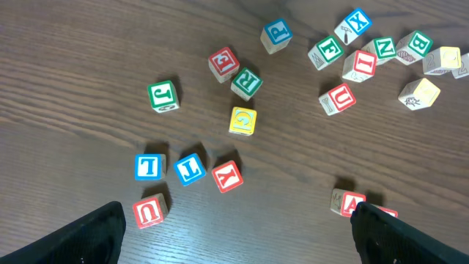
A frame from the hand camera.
Project the fingertip-to-cube at (357, 23) vector onto the approach axis: how long is it? Report lengths in inches. Roughly is fine. Answer in a sentence. -> Along the gripper's pointing direction, the cube at (357, 23) lies ahead of the fingertips by 11 inches.
how much distance between gripper fingers and the red-lettered block at (227, 175)
Report lengths in inches. Roughly is fine. Answer in a sentence. -> Right now, the red-lettered block at (227, 175) is 8 inches from the gripper tips.
Aligning with the cube at (357, 23). Lateral correction? Vertical correction? Report lengths in inches. Roughly is fine. Answer in a sentence. -> Depth aside, aligning with the cube at (357, 23) needs a move of 6 inches right and 3 inches up.
